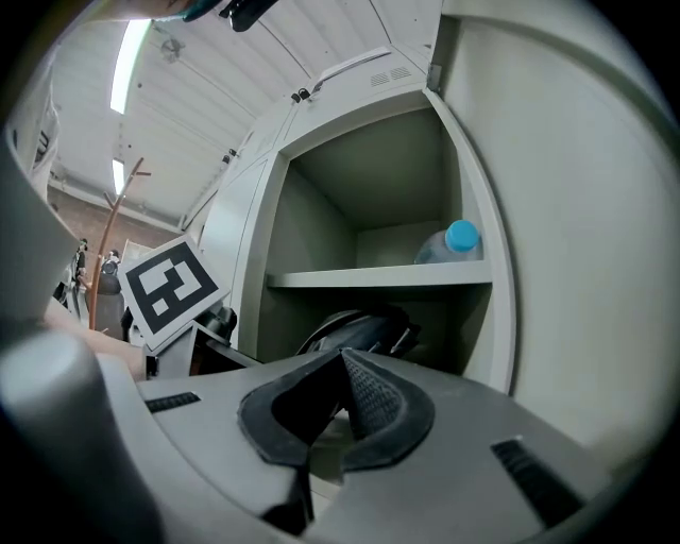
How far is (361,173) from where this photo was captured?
31.4 cm

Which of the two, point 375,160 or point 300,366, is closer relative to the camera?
point 300,366

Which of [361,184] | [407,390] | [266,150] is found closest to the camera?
[407,390]

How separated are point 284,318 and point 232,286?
0.335ft

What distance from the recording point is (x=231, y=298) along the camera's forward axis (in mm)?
196

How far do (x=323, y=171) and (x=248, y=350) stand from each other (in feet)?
1.16

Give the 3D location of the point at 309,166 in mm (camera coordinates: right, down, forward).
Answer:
(-67, -217, 298)

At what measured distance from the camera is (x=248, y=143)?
385 millimetres

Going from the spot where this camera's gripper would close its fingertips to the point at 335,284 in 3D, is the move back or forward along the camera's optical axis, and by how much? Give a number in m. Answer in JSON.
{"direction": "forward", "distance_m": 0.080}

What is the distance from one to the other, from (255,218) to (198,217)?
4033 millimetres

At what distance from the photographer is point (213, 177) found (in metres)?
1.99

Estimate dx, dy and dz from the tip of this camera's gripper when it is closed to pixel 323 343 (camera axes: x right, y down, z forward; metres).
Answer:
(-0.012, 0.025, 0.054)

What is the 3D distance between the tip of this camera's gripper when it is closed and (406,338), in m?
0.09

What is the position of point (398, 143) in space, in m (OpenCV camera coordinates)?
(0.100, -0.221, 0.230)

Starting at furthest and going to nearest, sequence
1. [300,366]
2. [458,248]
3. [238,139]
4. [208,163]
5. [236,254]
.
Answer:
[208,163]
[238,139]
[236,254]
[458,248]
[300,366]

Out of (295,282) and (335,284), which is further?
(295,282)

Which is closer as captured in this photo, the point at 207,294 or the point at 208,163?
the point at 207,294

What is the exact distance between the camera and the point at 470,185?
0.14 metres

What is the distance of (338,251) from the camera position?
466mm

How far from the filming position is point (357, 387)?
0.09 m

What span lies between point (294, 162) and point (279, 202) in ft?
0.33

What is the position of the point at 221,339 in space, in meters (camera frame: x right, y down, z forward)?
(-0.077, 0.045, 0.084)

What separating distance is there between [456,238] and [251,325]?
0.26 m

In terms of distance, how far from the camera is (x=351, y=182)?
0.34 metres

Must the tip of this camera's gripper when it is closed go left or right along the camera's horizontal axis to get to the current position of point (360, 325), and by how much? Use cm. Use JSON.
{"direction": "right", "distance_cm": 2.8}

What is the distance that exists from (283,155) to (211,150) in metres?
2.46

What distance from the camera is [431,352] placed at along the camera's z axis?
1.297ft
